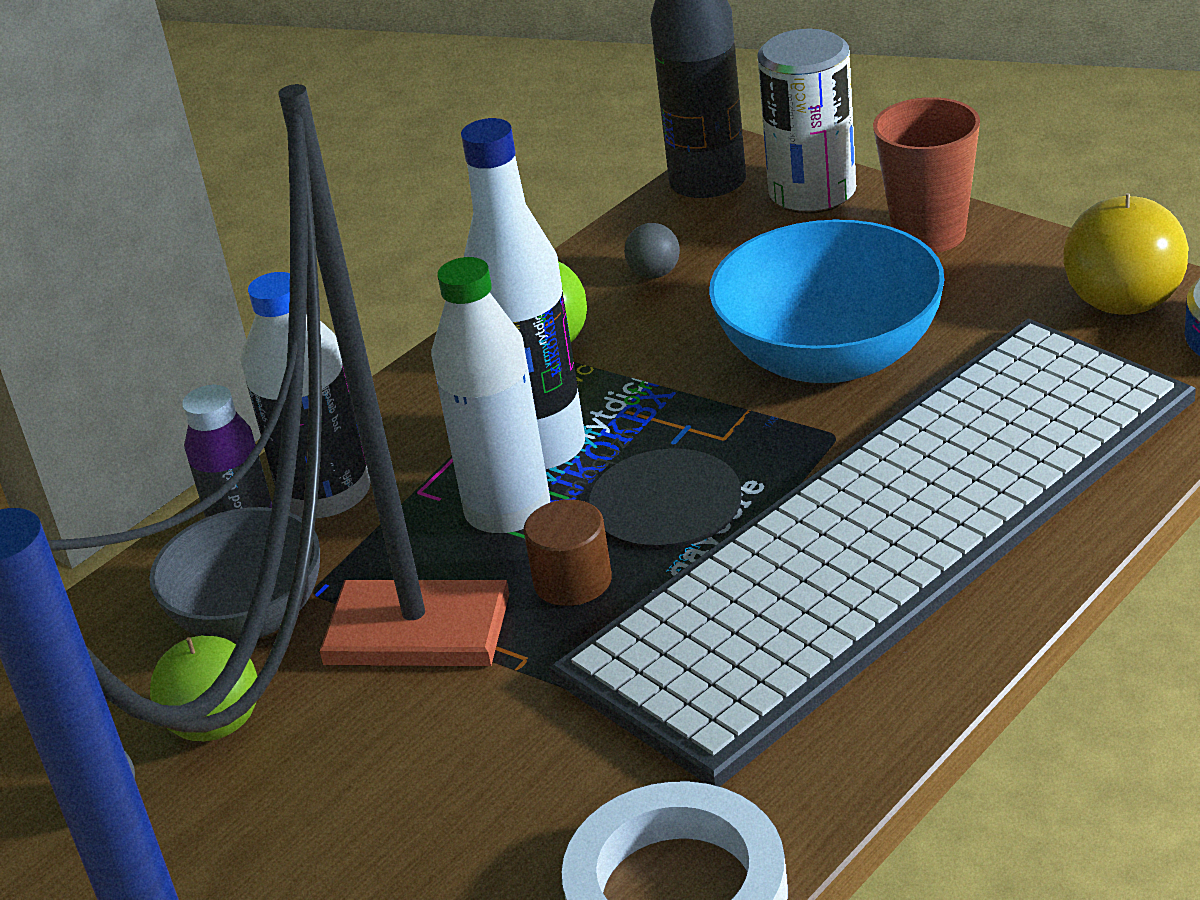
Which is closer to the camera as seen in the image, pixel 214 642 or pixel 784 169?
pixel 214 642

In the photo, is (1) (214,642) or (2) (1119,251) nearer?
(1) (214,642)

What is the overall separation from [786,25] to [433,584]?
8.859ft

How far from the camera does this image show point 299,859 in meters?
1.089

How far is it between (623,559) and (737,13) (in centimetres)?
267.7

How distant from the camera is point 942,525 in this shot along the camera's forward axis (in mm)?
1214

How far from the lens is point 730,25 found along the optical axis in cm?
151.2

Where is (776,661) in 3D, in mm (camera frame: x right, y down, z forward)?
(97, 116, 1140)

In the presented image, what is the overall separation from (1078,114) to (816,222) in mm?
2193

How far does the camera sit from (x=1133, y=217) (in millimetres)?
1349

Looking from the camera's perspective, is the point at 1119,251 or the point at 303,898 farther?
the point at 1119,251

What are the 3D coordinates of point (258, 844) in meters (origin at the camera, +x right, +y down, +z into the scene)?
(-0.182, 0.210, 1.101)

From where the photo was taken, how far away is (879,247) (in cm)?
141.5

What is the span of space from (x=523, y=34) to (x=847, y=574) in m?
2.909

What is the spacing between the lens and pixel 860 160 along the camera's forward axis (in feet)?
11.290

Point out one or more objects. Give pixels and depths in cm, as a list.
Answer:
- cylinder (568, 552): 119.6 cm

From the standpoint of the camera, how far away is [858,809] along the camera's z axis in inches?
42.13

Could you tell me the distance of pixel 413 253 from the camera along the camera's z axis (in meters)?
3.375
